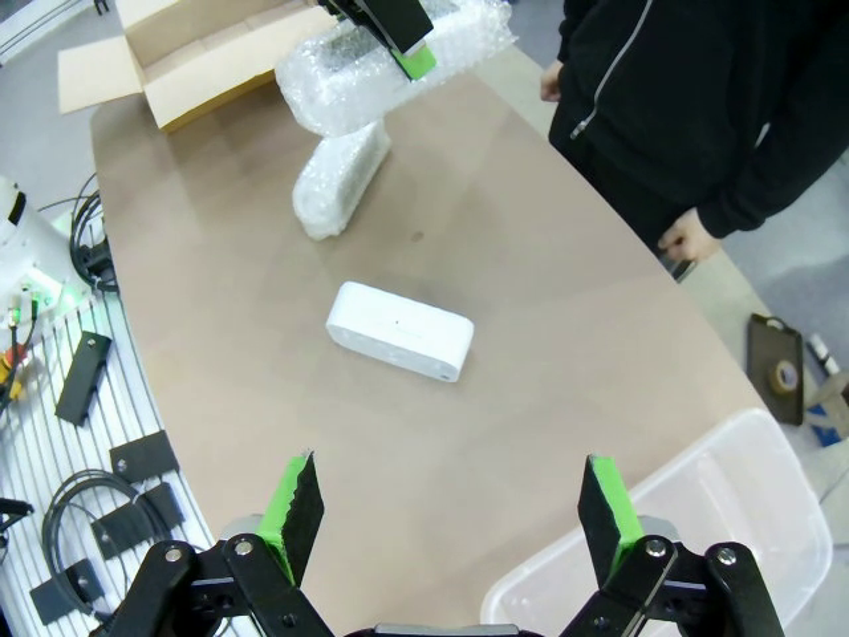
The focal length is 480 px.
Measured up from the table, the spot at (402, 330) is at 71 millimetres.
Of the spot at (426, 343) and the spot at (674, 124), the spot at (674, 124) is higher.
